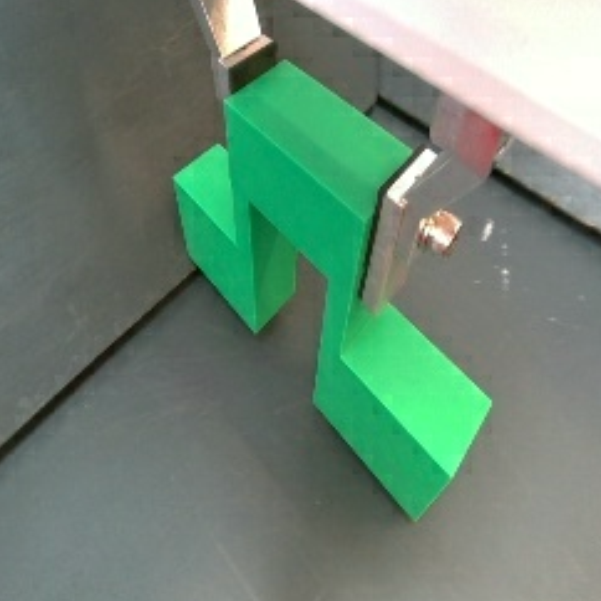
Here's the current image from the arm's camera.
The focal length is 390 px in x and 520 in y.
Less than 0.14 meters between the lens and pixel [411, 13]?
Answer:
Yes
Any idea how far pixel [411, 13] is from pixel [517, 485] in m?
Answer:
About 0.177 meters
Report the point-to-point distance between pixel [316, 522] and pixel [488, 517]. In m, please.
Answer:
About 0.078 meters
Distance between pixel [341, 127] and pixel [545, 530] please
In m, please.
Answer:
About 0.160 meters
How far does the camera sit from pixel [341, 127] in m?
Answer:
About 0.140 meters
